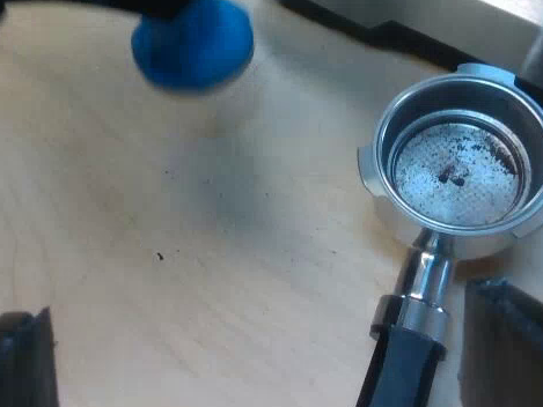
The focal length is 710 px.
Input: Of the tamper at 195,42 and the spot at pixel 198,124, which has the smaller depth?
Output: The tamper at 195,42
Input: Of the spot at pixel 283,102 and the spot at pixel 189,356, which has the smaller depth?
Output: The spot at pixel 189,356
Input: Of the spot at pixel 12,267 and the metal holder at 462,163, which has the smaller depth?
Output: The metal holder at 462,163
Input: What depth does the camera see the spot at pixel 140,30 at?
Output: 27.9 centimeters
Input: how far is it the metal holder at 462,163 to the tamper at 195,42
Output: 11.0 centimeters
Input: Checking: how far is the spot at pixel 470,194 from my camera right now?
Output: 25.1 centimeters
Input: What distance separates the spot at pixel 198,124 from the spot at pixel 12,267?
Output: 10.4 centimeters
